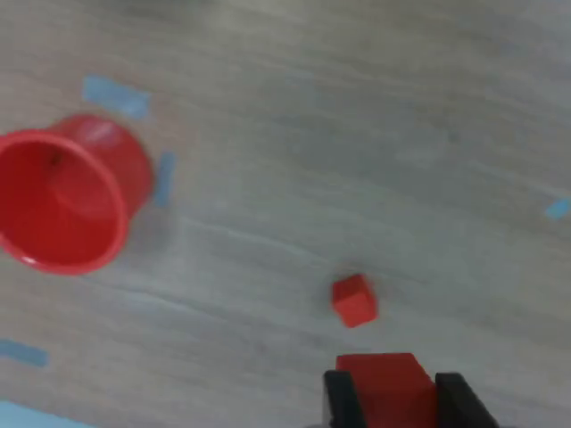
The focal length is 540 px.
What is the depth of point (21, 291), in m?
0.45
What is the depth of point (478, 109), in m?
0.35
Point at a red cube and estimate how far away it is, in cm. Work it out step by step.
Pixel: (353, 299)
Edge pixels: (345, 279), (363, 323)
Apparent size = √((363 − 345)² + (323 − 279)²) = 48 px
Actual size ≈ 3.4 cm
Depth = focal length × actual size ÷ apparent size = 540 × 3.4 ÷ 48 = 38.2 cm
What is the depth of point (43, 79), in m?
0.37
